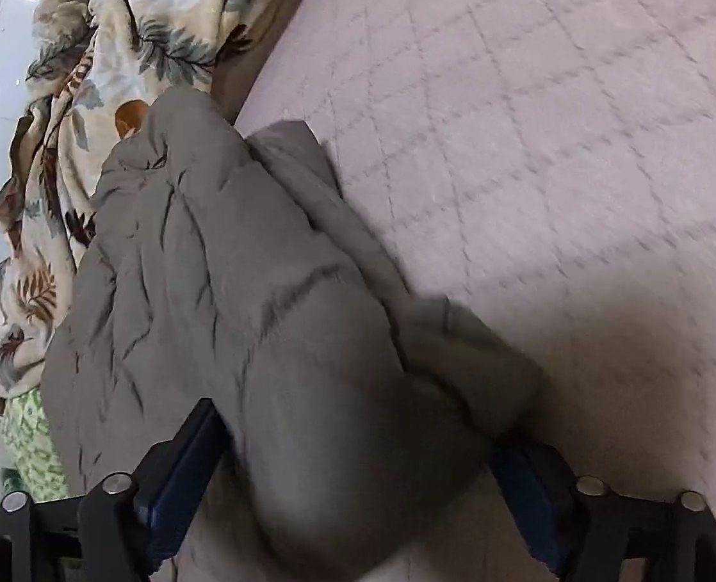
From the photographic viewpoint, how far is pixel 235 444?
4.09 inches

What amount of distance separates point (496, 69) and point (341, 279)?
10.8 cm

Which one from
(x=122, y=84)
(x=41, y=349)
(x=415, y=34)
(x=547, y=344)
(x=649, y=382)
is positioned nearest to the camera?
(x=649, y=382)

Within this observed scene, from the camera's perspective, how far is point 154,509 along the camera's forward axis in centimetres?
6.5

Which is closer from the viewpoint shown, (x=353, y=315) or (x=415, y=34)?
(x=353, y=315)

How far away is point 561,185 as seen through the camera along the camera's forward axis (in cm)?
10.7

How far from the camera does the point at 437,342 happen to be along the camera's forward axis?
108mm

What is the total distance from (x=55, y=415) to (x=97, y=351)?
0.405 feet

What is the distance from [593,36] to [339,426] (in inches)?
5.97

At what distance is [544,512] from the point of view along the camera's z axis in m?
0.066

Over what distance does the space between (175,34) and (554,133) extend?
40.1 cm

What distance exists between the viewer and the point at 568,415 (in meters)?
0.094

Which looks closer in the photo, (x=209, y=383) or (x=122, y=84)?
(x=209, y=383)

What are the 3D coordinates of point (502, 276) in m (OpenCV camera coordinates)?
(0.046, -0.005, 0.120)

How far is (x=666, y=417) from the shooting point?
0.072 metres

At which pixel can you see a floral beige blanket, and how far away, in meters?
(146, 15), 0.319 meters

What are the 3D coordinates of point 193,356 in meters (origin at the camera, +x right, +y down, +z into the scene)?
(-0.057, 0.022, 0.126)

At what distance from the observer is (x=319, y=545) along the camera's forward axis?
0.088 metres
